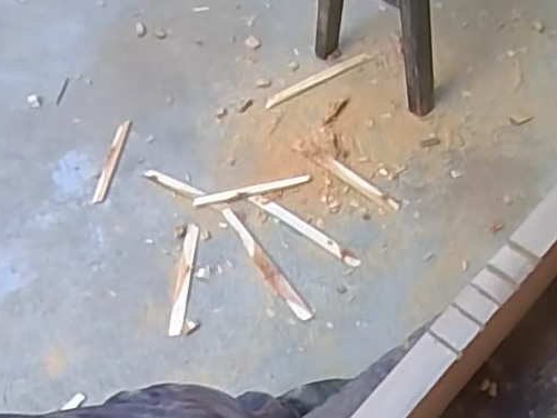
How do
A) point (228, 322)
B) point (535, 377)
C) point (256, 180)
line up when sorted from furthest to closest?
point (256, 180), point (228, 322), point (535, 377)

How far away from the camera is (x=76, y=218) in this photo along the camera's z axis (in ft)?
4.329

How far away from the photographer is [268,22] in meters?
1.645

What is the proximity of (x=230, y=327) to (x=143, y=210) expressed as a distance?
1.023 ft

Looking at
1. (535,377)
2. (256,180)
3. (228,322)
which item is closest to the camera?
(535,377)

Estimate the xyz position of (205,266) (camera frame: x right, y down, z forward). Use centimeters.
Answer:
(-12.7, 9.9, 121.1)

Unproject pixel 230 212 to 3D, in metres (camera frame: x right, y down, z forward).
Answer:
(-0.087, 0.007, 1.275)

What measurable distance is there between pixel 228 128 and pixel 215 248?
0.299 m

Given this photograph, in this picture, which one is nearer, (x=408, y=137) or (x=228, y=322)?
(x=228, y=322)

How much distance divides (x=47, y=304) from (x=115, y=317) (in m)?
0.122

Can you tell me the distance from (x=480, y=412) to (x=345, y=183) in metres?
0.849

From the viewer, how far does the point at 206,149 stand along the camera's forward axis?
4.563 feet

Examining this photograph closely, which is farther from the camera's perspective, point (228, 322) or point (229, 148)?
point (229, 148)

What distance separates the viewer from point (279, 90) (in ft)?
4.851

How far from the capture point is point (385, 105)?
56.20 inches

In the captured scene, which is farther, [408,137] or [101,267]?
[408,137]

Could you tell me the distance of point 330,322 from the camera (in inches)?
44.26

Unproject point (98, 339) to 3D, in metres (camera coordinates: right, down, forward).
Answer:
(-0.291, 0.211, 1.136)

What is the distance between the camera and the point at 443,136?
1374mm

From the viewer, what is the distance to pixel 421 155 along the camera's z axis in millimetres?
1348

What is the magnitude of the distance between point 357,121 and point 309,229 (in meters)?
0.287

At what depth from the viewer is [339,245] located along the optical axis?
122.1cm

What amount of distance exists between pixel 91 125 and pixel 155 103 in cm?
13.7
